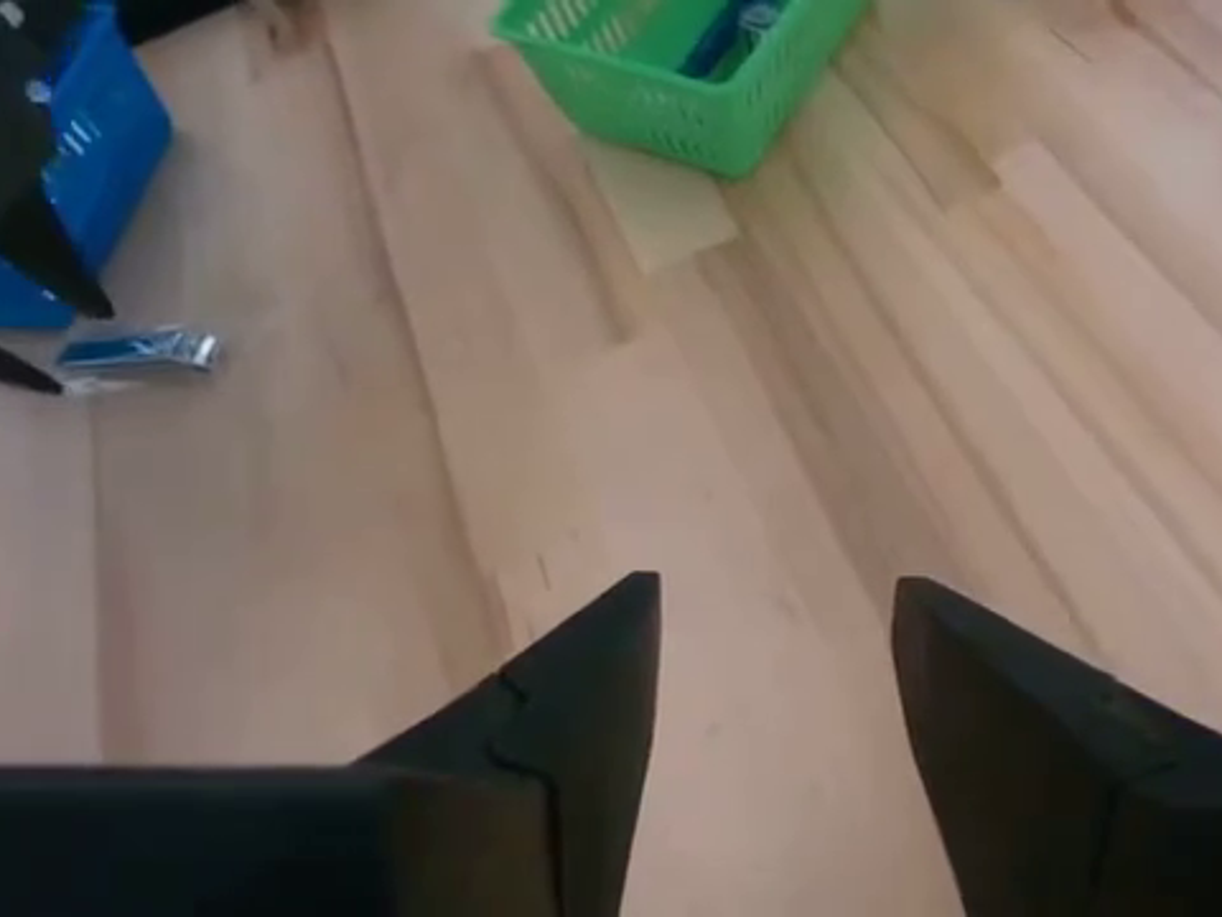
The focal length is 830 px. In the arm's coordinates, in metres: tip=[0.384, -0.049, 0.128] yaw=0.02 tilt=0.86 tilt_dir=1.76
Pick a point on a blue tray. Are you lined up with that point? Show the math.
Blue tray: at (115, 131)
Spot straight below the gripper: (848, 761)
Error right in the picture ≈ -0.307 m
Error up in the picture ≈ 0.272 m
Picture right, in the arm's axes = (cos(yaw), sin(yaw)) = (cos(0.02), sin(0.02)) = (1.000, 0.020)
Picture up, in the arm's axes = (-sin(yaw), cos(yaw)) = (-0.020, 1.000)
Move = error right × picture right + error up × picture up = -0.307 × (1.000, 0.020) + 0.272 × (-0.020, 1.000) = (-0.312, 0.266) m
New position = tip + move = (0.384, -0.049) + (-0.312, 0.266) = (0.072, 0.217) m
Length of the move = √((-0.312)² + 0.266²) = 0.410 m
Lined up (within 0.02 m)? 0.410 ≥ 0.02, so no
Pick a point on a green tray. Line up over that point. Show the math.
Green tray: at (630, 87)
Spot straight below the gripper: (848, 761)
Error right in the picture ≈ -0.060 m
Error up in the picture ≈ 0.228 m
Picture right, in the arm's axes = (cos(yaw), sin(yaw)) = (cos(0.02), sin(0.02)) = (1.000, 0.020)
Picture up, in the arm's axes = (-sin(yaw), cos(yaw)) = (-0.020, 1.000)
Move = error right × picture right + error up × picture up = -0.060 × (1.000, 0.020) + 0.228 × (-0.020, 1.000) = (-0.065, 0.227) m
New position = tip + move = (0.384, -0.049) + (-0.065, 0.227) = (0.319, 0.178) m
Length of the move = √((-0.065)² + 0.227²) = 0.236 m
Lined up before moving (within 0.02 m)? 0.236 ≥ 0.02, so no
